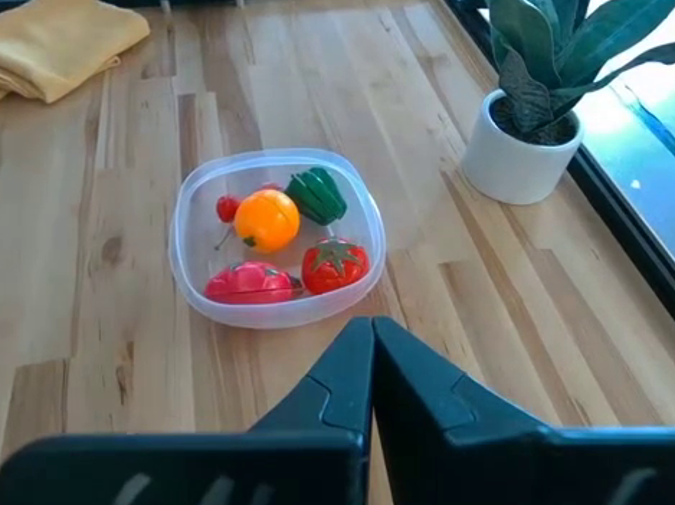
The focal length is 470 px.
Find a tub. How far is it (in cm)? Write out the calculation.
Location: (205, 258)
Edge pixels: (169, 250), (381, 227)
Span in the image = sqrt((381 - 169)^2 + (250 - 227)^2) = 213 px
Real span: about 19.4 cm
Distance from the camera = focal length * real span / span in the image = 470 * 19.4 / 213 = 42.8 cm
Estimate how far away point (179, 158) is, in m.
0.496
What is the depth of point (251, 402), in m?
0.352
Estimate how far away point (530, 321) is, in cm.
40.1
